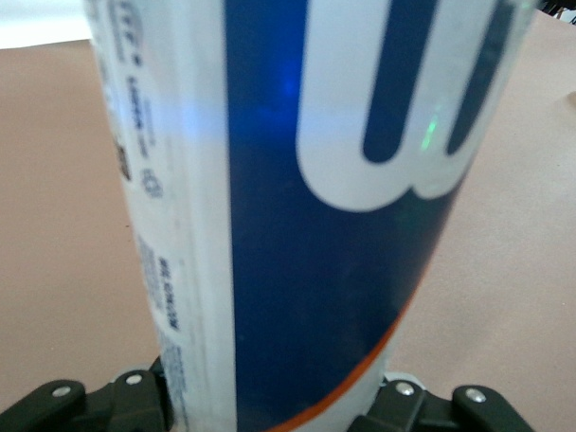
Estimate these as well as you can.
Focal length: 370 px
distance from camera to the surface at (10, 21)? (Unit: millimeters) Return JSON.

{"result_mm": 460}

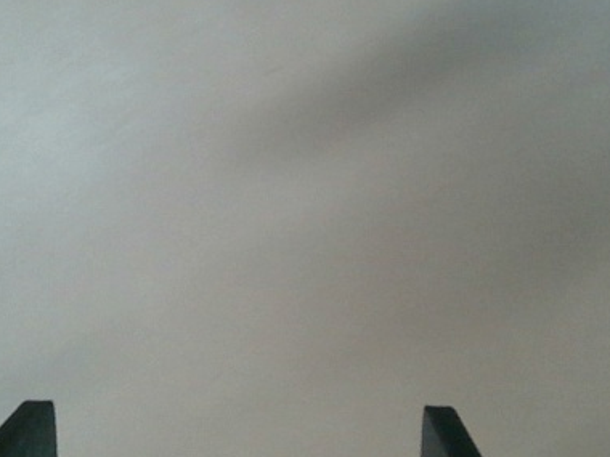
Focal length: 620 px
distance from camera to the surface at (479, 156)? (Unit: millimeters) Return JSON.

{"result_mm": 425}

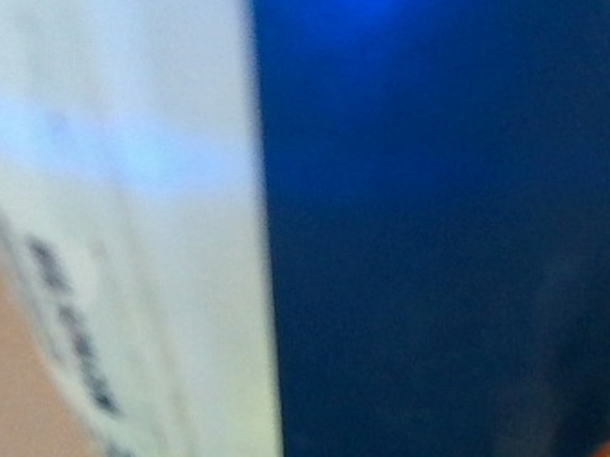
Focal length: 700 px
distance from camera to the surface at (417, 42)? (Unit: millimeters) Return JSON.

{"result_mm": 45}

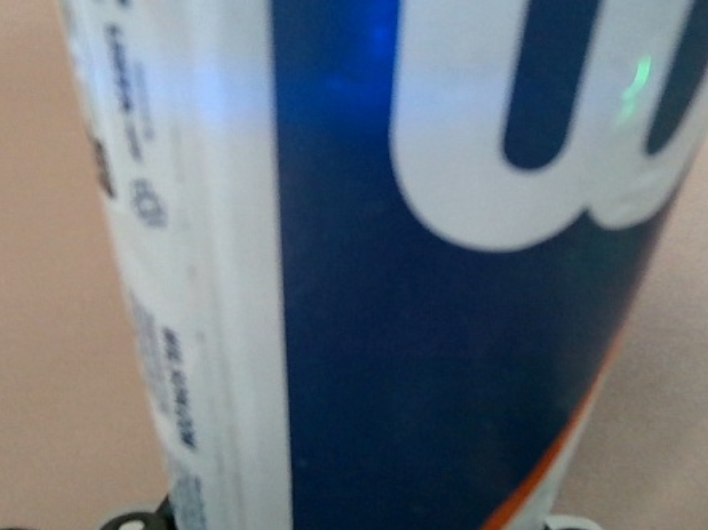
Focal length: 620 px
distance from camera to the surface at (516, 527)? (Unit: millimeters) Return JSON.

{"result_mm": 90}

